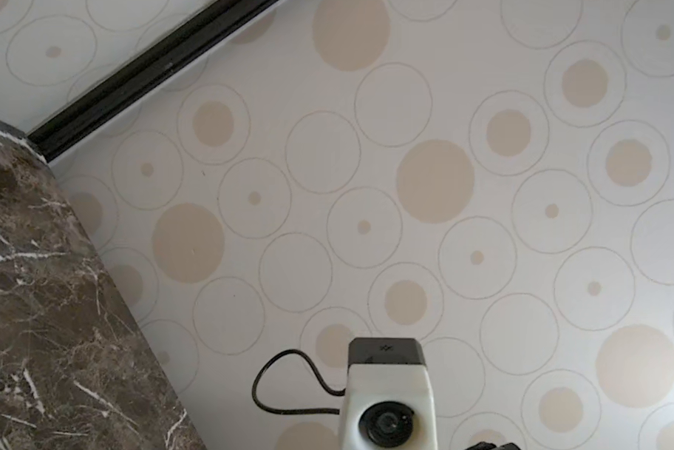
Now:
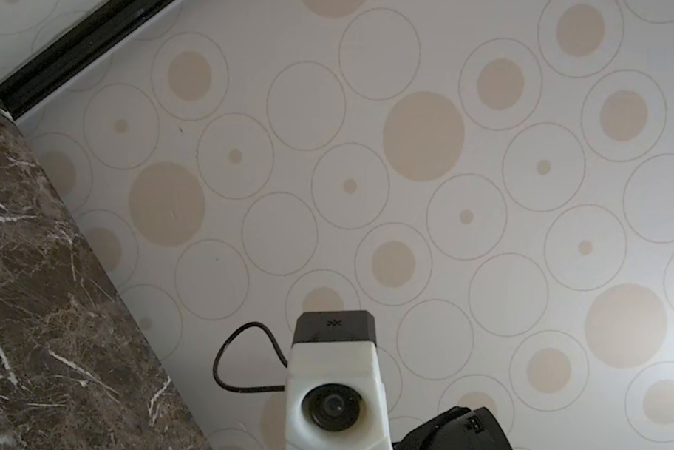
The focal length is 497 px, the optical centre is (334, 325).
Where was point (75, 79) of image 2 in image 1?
[105, 126]
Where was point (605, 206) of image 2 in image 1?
[613, 249]
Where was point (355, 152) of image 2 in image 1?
[369, 195]
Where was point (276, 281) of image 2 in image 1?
[291, 318]
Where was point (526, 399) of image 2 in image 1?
[538, 438]
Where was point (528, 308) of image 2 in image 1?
[539, 347]
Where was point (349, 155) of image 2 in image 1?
[364, 197]
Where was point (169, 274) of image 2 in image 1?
[188, 309]
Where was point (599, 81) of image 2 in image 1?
[604, 130]
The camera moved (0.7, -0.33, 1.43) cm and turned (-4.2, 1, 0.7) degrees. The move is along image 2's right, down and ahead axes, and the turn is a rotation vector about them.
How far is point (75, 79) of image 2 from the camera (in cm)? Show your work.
Match in image 1: (105, 126)
Lens distortion: small, but non-square pixels can throw off triangulation
Estimated depth ≈ 66.5 cm
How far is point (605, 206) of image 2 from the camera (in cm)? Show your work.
Match in image 1: (613, 249)
Lens distortion: small, but non-square pixels can throw off triangulation
Estimated depth ≈ 64.0 cm
